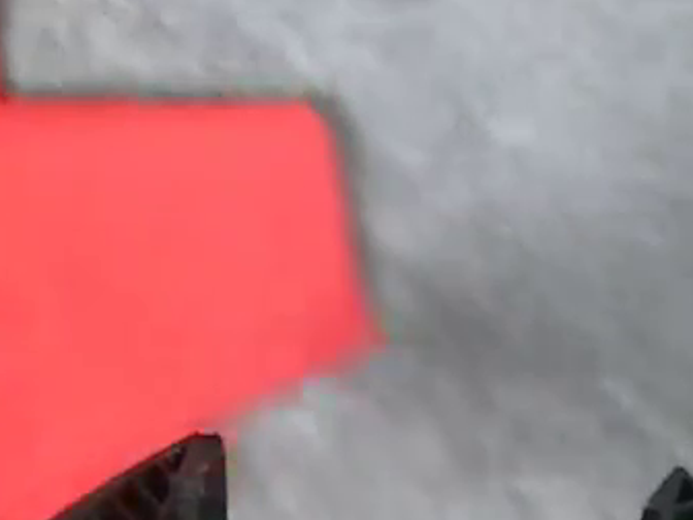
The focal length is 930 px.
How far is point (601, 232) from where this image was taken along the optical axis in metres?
0.180

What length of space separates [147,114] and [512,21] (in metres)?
0.068

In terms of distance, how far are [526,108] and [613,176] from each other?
0.067ft

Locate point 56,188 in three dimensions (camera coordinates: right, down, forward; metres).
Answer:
(-0.054, -0.013, 0.171)

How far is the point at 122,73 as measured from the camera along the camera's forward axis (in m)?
0.172

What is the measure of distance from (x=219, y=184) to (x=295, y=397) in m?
0.043

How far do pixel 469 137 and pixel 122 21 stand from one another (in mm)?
67

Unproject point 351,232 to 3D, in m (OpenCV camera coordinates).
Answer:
(0.001, -0.005, 0.177)

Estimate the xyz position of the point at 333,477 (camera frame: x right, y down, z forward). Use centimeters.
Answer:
(-0.3, 4.2, 18.1)

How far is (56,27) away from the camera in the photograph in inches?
6.71

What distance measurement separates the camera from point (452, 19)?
0.174 m

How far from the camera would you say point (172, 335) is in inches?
6.89

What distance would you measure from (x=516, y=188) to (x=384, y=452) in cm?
5.6

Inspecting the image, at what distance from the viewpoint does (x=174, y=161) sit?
0.564 ft

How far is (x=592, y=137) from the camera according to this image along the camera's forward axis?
17.8cm

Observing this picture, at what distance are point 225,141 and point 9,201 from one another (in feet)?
0.138

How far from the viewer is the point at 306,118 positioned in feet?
0.566

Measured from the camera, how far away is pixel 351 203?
0.578ft
